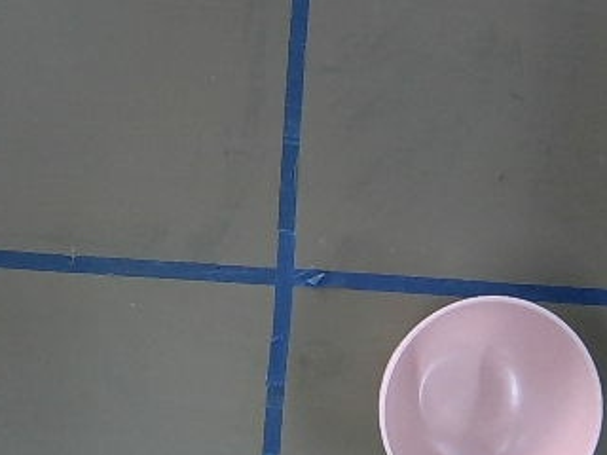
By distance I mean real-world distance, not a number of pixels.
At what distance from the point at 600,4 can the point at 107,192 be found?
0.30 m

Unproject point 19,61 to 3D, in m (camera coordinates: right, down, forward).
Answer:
(-0.155, -0.090, 0.484)

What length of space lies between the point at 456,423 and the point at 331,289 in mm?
106

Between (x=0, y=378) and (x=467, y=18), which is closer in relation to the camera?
(x=0, y=378)

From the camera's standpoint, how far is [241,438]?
0.49m

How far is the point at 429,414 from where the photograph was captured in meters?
0.50

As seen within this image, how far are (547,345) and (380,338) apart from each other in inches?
3.61

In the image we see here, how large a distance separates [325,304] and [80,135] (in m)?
0.17

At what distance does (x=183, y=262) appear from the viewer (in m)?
0.49

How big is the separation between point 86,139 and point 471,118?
0.22 metres

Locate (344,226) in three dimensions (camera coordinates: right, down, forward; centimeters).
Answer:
(2.3, 0.0, 50.3)

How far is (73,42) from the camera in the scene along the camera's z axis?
48.8 centimetres

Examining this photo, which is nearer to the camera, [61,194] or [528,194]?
[61,194]

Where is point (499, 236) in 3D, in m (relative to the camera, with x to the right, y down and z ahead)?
(0.114, 0.005, 0.514)

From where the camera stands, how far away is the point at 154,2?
0.49 meters

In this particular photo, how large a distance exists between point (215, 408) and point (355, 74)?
0.20 metres

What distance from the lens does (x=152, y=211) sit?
0.49 meters

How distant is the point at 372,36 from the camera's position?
1.672ft

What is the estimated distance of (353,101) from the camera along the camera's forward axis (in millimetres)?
507

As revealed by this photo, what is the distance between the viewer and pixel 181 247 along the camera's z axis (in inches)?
19.30
